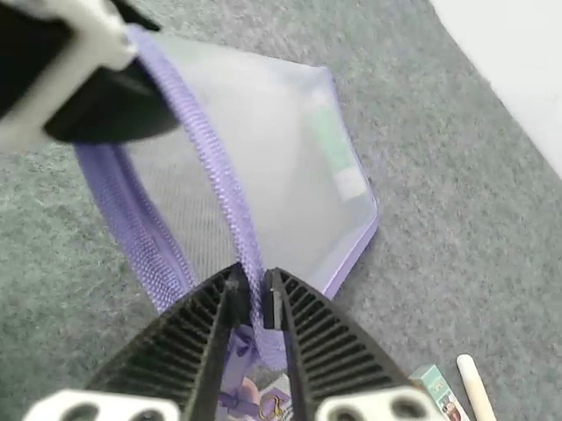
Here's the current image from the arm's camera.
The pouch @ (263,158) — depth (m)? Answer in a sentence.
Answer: The distance from the camera to the pouch @ (263,158) is 0.280m.
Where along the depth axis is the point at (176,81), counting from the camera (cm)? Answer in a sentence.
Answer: From the lens, the point at (176,81) is about 12.9cm away.
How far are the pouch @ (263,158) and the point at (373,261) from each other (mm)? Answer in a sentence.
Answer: As the crow flies, the pouch @ (263,158) to the point at (373,261) is 110mm.
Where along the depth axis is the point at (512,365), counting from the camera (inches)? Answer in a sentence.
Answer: From the viewpoint of this photo, the point at (512,365) is 11.5in away.
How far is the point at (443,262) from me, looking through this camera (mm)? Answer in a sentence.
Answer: Looking through the camera, the point at (443,262) is about 308mm away.
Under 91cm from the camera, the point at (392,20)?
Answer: yes
